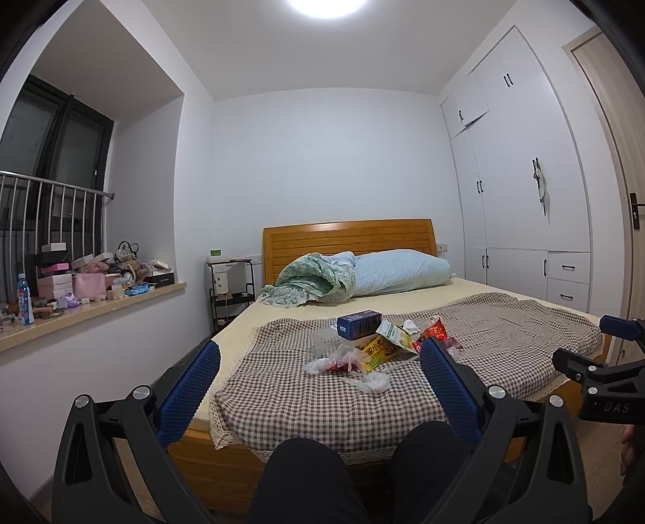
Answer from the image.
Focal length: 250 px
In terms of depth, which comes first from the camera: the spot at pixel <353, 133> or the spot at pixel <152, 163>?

the spot at pixel <152, 163>

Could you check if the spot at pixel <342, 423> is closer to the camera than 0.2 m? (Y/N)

N

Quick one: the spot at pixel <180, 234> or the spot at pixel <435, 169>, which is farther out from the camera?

the spot at pixel <435, 169>

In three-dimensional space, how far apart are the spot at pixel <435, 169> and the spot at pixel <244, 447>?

2.95 m

